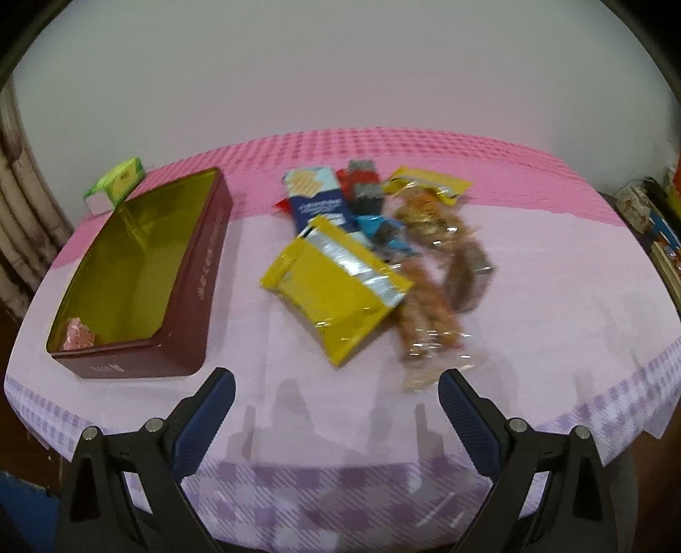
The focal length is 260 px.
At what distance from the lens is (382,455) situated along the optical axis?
12.7cm

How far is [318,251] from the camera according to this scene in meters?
0.192

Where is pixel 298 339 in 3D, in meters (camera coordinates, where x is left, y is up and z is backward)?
(0.025, -0.032, -0.178)

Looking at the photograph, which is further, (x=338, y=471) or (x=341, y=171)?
(x=341, y=171)

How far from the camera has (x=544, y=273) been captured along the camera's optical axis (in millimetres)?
197

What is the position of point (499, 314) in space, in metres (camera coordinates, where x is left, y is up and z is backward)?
(-0.129, -0.017, -0.176)

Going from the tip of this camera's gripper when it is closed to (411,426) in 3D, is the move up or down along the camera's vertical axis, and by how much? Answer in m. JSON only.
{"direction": "down", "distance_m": 0.044}

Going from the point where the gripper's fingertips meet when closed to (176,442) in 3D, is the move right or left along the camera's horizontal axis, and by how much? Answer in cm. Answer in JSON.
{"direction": "left", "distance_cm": 4.7}

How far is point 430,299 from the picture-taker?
0.554ft

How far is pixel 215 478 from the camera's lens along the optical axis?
0.119 m

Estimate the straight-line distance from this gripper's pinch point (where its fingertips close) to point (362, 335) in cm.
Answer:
3.2

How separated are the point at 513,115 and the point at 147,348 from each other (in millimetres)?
724

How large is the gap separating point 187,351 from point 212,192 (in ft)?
0.531

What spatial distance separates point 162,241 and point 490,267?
1.117ft

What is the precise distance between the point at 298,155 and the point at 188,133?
0.969 feet

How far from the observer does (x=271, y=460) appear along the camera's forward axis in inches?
5.05

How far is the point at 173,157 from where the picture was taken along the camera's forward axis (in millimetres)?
463

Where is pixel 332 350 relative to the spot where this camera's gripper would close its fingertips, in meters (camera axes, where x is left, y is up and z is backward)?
(0.001, -0.001, -0.029)

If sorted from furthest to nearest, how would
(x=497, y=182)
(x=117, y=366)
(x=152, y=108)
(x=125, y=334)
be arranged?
(x=152, y=108), (x=497, y=182), (x=125, y=334), (x=117, y=366)

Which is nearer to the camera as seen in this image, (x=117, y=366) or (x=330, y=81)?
(x=117, y=366)

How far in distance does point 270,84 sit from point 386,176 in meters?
0.318

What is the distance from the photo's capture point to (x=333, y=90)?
389 millimetres

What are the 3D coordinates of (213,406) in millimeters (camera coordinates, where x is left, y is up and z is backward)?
(45, -42, -84)

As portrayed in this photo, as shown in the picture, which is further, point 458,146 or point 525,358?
point 458,146

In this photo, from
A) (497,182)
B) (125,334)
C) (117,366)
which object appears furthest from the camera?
(497,182)

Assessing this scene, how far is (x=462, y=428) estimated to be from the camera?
0.271 ft

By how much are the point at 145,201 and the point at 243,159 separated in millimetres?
190
